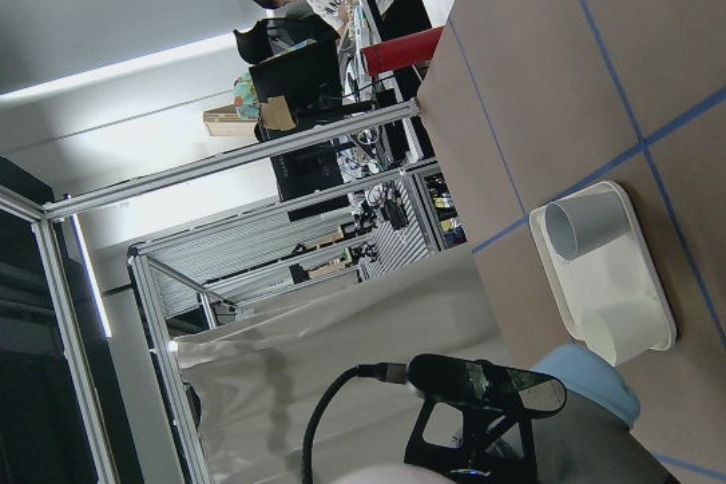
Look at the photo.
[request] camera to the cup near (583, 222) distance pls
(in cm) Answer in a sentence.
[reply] The camera is separated from the cup near (583, 222) by 73.0 cm.
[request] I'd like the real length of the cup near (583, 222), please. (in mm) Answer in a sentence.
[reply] Tip to tip, the cup near (583, 222) measures about 96 mm.
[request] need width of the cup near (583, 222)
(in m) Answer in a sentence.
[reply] For the cup near (583, 222), the width is 0.066 m.
